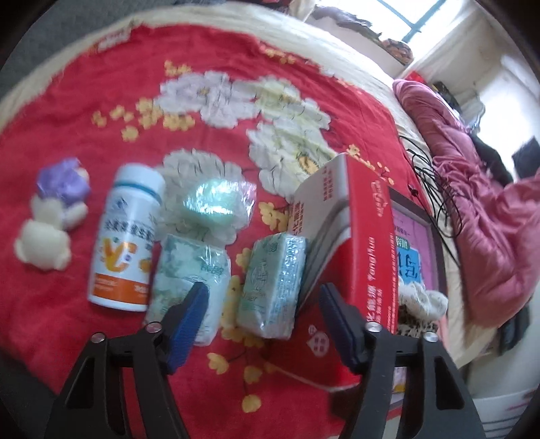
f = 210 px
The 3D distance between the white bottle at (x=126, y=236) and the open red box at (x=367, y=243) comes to 166 mm.
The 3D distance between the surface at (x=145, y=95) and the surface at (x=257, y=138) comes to 183 mm.
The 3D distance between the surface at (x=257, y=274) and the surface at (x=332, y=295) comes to 68 mm.
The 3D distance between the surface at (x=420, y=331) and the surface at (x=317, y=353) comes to 132 mm.
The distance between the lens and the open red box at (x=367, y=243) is 132 mm.
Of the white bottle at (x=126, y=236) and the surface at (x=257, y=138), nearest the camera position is the white bottle at (x=126, y=236).
